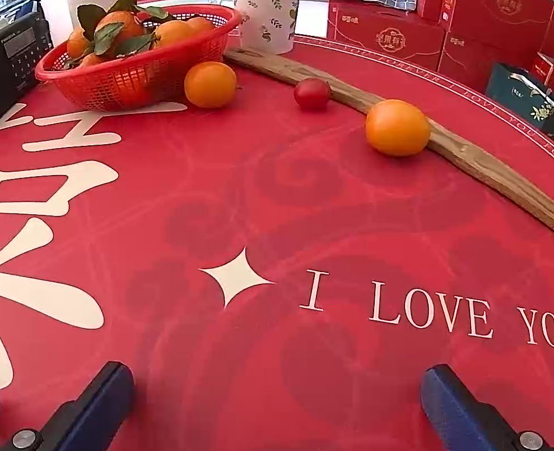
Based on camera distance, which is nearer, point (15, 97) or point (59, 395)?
point (59, 395)

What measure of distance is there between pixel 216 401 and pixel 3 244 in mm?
149

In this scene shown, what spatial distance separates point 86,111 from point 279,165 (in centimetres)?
17.5

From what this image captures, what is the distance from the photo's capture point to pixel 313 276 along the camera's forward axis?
0.136 meters

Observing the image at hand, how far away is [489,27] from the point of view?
907 millimetres

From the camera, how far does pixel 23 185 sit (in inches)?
7.14

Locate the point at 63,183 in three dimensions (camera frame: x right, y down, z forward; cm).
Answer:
(-12.8, -2.9, 17.9)

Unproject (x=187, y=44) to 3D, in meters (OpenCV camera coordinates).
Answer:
(-0.054, -0.114, 0.190)

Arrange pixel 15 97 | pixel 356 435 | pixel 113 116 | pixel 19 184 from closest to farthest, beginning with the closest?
pixel 356 435 → pixel 19 184 → pixel 113 116 → pixel 15 97

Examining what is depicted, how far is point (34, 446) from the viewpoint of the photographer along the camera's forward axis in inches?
2.12

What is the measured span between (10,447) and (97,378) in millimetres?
37

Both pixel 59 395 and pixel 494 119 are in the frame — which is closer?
pixel 59 395

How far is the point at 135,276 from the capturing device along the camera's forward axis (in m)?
0.135

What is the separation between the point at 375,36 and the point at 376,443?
127.8 cm

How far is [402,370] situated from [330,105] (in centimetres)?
18.1

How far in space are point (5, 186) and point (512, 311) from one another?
303 millimetres

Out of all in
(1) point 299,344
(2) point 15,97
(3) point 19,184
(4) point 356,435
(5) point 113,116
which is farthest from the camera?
(2) point 15,97

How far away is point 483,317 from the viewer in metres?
0.122

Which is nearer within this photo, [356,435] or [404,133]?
[356,435]

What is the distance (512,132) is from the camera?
0.231 m

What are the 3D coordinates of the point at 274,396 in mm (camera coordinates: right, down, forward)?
(-1, 56, 104)

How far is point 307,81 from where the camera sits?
0.214 meters

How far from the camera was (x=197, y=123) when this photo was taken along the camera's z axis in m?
0.213
